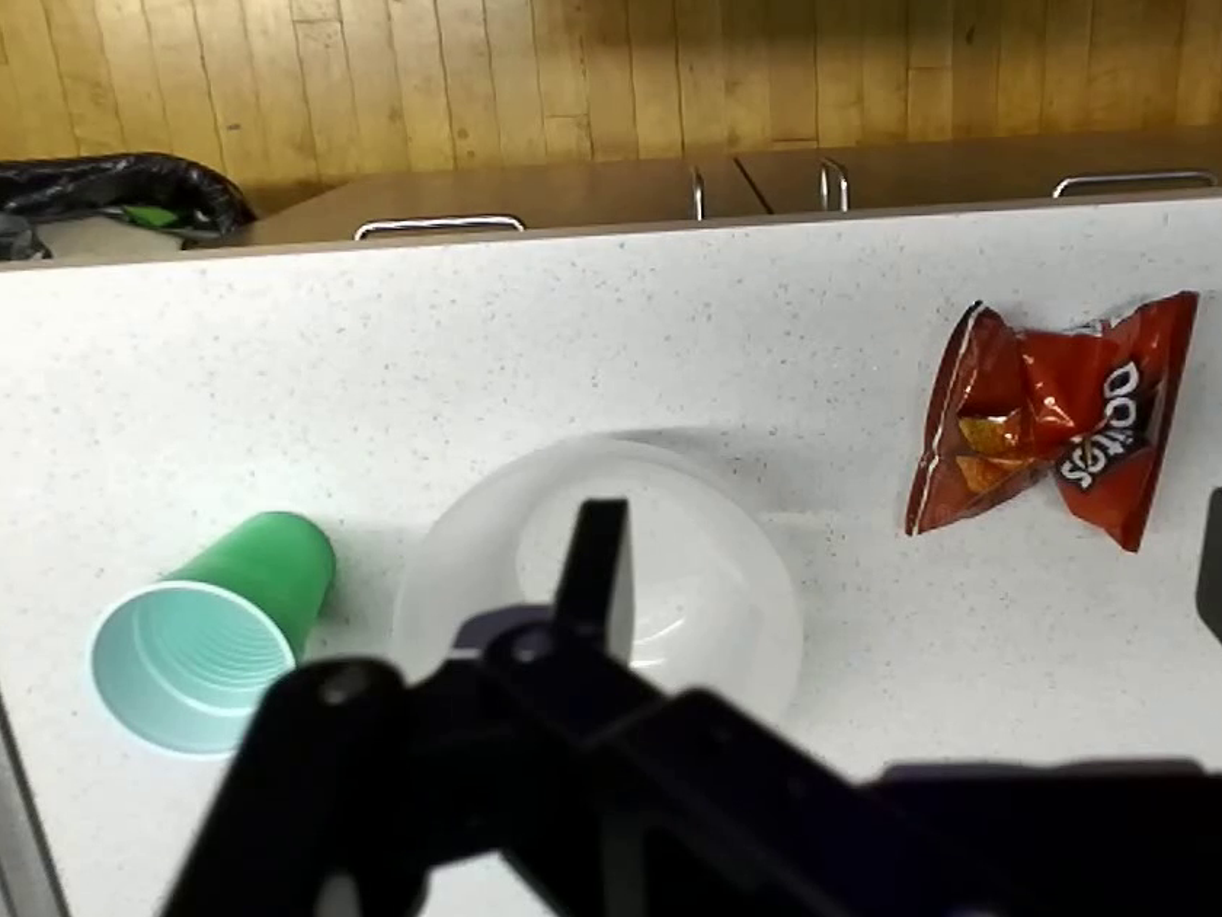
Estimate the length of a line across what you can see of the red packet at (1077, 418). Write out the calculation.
True span ≈ 11.2 cm
Opposite edges: (934, 388), (1166, 437)
Span in the image = sqrt((1166 - 934)^2 + (437 - 388)^2) = 237 px
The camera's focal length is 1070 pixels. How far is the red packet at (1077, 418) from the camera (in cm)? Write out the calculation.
Distance from the camera = focal length * true span / span in the image = 1070 * 11.2 / 237 = 50.6 cm
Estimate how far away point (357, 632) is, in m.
0.61
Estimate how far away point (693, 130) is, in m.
1.30
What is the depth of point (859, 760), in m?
0.66
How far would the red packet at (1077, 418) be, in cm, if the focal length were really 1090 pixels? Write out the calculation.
Distance from the camera = focal length * true span / span in the image = 1090 * 11.2 / 237 = 51.5 cm
